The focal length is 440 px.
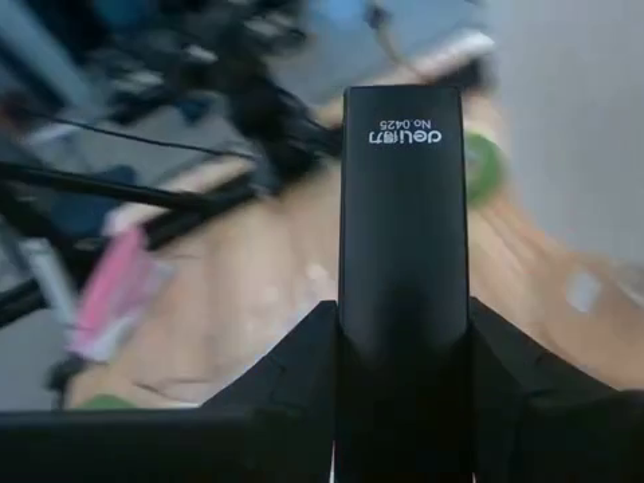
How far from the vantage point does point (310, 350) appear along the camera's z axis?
7.6 cm

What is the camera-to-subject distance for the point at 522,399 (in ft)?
0.20

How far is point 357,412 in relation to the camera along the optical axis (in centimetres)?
8.7

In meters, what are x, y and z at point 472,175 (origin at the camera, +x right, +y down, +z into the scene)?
(0.173, -0.076, 0.486)

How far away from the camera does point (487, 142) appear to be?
508 millimetres

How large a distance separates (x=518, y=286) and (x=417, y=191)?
0.34 m

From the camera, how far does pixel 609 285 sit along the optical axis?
1.052 ft

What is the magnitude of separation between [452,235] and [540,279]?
1.129 ft

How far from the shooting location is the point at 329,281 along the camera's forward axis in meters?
0.50

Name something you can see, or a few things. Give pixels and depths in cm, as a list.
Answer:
- black stapler [404, 228]: 9.3 cm

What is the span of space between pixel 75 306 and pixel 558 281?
0.61m

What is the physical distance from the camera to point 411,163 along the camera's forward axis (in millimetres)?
96

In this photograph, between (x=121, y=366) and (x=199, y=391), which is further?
(x=121, y=366)

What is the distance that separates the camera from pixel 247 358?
468mm

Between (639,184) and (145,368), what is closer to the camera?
(639,184)

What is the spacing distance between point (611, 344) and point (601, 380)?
1.11 inches

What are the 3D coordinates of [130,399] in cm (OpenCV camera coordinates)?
(-21.4, 17.7, 49.6)

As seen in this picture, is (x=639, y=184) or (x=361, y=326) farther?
(x=639, y=184)
